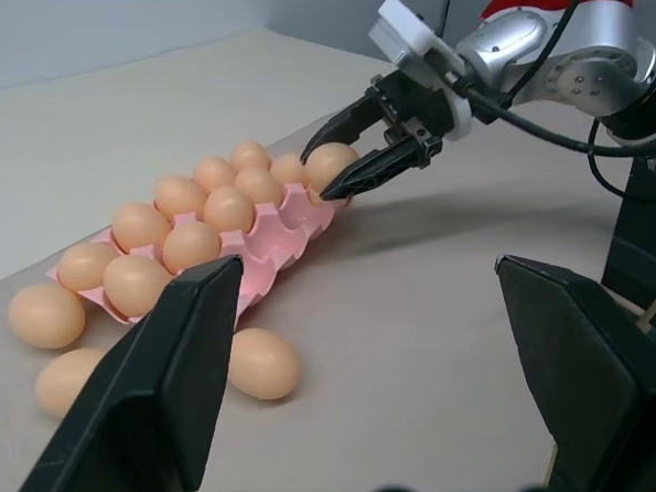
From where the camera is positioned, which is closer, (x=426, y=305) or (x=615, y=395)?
(x=615, y=395)

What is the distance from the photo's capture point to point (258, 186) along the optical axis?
355mm

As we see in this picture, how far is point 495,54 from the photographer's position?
29.0 cm

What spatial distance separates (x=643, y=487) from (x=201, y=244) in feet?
0.90

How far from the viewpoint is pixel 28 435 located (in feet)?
0.74

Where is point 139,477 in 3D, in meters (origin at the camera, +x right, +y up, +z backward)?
(-0.028, -0.034, -0.062)

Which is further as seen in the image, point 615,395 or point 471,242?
point 471,242

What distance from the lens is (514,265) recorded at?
99mm

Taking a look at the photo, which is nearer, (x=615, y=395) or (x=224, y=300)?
(x=615, y=395)

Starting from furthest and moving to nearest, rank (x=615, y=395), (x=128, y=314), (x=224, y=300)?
(x=128, y=314), (x=224, y=300), (x=615, y=395)

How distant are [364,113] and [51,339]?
27.0 cm

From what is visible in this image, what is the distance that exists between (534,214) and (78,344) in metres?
0.39

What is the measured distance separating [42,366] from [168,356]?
0.832ft

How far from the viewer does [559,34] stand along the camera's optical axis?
0.905 ft

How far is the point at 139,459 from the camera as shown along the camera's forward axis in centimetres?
6.1

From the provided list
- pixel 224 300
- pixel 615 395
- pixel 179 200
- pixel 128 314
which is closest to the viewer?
pixel 615 395

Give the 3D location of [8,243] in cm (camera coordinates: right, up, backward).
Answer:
(-26.2, 0.2, -35.0)

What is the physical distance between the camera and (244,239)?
0.32 m

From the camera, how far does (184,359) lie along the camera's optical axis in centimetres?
6.5

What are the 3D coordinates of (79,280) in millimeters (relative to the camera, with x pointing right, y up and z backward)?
(-160, -22, -277)

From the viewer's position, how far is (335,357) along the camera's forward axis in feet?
0.90

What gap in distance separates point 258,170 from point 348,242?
3.81 inches
